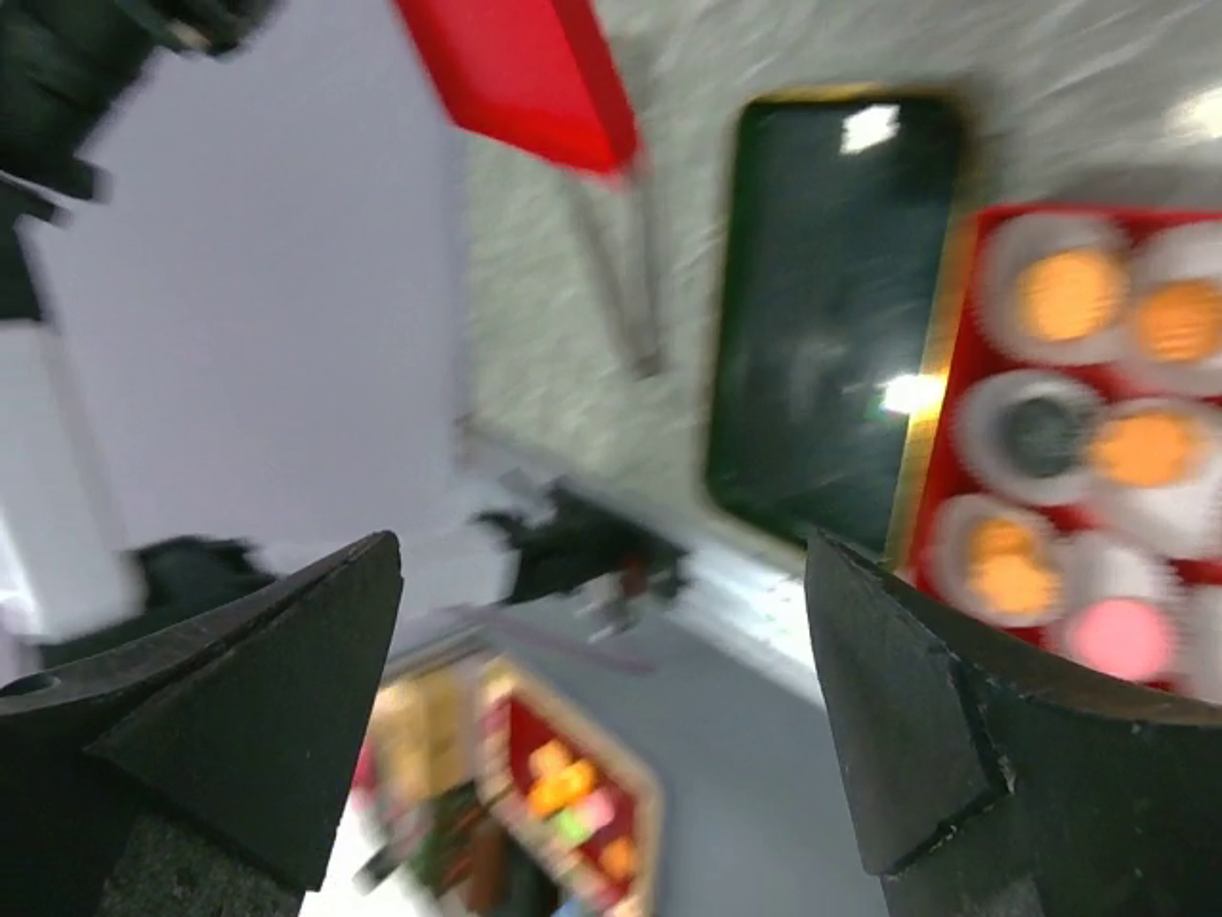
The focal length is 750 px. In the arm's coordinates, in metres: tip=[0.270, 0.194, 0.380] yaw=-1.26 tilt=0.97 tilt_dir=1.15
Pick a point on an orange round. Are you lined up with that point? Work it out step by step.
Orange round: at (1072, 291)
Going straight down, the gripper lands at: (1131, 358)
Offset right in the image ≈ -0.034 m
Offset up in the image ≈ 0.031 m
Image right, in the arm's axes = (cos(yaw), sin(yaw)) = (cos(-1.26), sin(-1.26)) = (0.306, -0.952)
Image up, in the arm's axes = (-sin(yaw), cos(yaw)) = (0.952, 0.306)
Move = offset right × image right + offset up × image up = -0.034 × (0.306, -0.952) + 0.031 × (0.952, 0.306) = (0.019, 0.042) m
Target = tip + move = (0.270, 0.194) + (0.019, 0.042) = (0.289, 0.236) m
Length of the move = √(0.019² + 0.042²) = 0.046 m
Lined up (within 0.02 m)? 0.046 ≥ 0.02, so no
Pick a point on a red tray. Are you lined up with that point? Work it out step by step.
Red tray: at (974, 362)
Going straight down, the gripper lands at: (1131, 358)
Offset right in the image ≈ -0.075 m
Offset up in the image ≈ -0.010 m
Image right, in the arm's axes = (cos(yaw), sin(yaw)) = (cos(-1.26), sin(-1.26)) = (0.306, -0.952)
Image up, in the arm's axes = (-sin(yaw), cos(yaw)) = (0.952, 0.306)
Move = offset right × image right + offset up × image up = -0.075 × (0.306, -0.952) + (-0.010) × (0.952, 0.306) = (-0.032, 0.068) m
Target = tip + move = (0.270, 0.194) + (-0.032, 0.068) = (0.238, 0.262) m
Length of the move = √((-0.032)² + 0.068²) = 0.075 m
Lined up (within 0.02 m)? 0.075 ≥ 0.02, so no
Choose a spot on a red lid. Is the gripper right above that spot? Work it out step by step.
Red lid: at (524, 75)
Going straight down, the gripper lands at: (1131, 358)
Offset right in the image ≈ -0.129 m
Offset up in the image ≈ 0.112 m
Image right, in the arm's axes = (cos(yaw), sin(yaw)) = (cos(-1.26), sin(-1.26)) = (0.306, -0.952)
Image up, in the arm's axes = (-sin(yaw), cos(yaw)) = (0.952, 0.306)
Move = offset right × image right + offset up × image up = -0.129 × (0.306, -0.952) + 0.112 × (0.952, 0.306) = (0.067, 0.157) m
Target = tip + move = (0.270, 0.194) + (0.067, 0.157) = (0.337, 0.351) m
Length of the move = √(0.067² + 0.157²) = 0.171 m
Lined up (within 0.02 m)? 0.171 ≥ 0.02, so no
